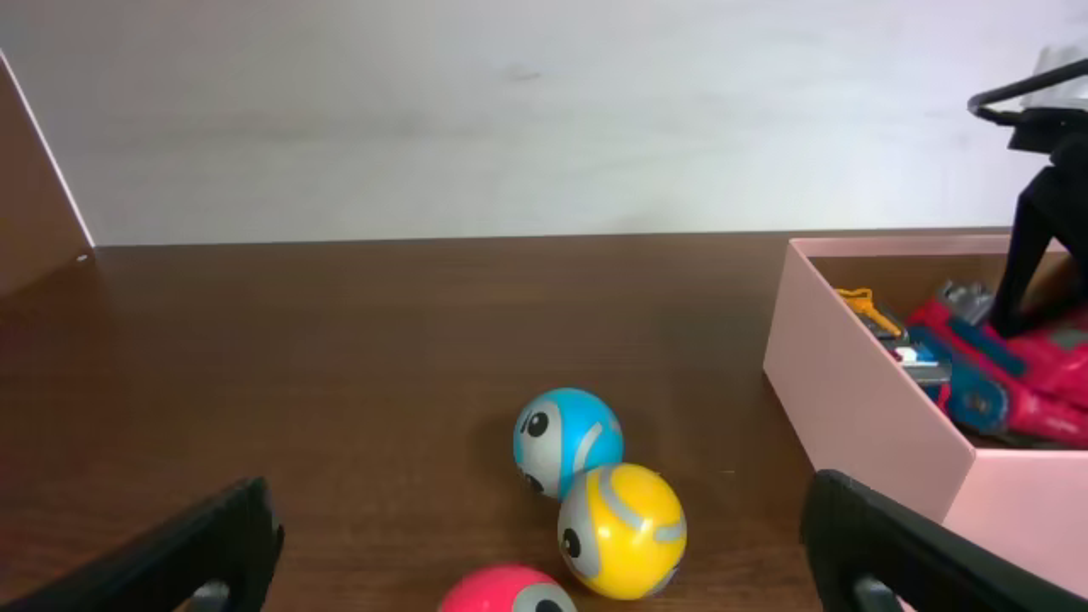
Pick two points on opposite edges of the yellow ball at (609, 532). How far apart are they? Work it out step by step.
True span ~ 5.5 cm
Edges: (558, 532), (685, 532)
Apparent span = 685 - 558 = 127 px
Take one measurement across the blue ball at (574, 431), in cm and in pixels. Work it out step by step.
True span ~ 5.7 cm
Edges: (518, 467), (610, 409)
Apparent span = sqrt((610 - 518)**2 + (467 - 409)**2) = 109 px
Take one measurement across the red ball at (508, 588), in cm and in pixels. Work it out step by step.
True span ~ 4.1 cm
Edges: (453, 588), (561, 588)
Apparent span = 561 - 453 = 108 px
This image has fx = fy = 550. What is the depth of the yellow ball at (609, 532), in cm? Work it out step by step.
Distance = focal length * true span / apparent span = 550 * 5.5 / 127 = 23.8 cm
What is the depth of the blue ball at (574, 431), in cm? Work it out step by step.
Distance = focal length * true span / apparent span = 550 * 5.7 / 109 = 28.8 cm
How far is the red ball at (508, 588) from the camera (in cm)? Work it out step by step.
Distance = focal length * true span / apparent span = 550 * 4.1 / 108 = 20.9 cm
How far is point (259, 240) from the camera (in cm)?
63.6
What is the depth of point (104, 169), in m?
0.600
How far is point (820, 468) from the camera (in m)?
0.316
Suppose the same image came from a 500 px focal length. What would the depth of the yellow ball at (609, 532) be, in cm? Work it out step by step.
Distance = focal length * true span / apparent span = 500 * 5.5 / 127 = 21.7 cm
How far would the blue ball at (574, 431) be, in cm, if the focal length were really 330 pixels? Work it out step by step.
Distance = focal length * true span / apparent span = 330 * 5.7 / 109 = 17.3 cm
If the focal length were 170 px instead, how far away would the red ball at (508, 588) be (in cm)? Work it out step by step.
Distance = focal length * true span / apparent span = 170 * 4.1 / 108 = 6.5 cm
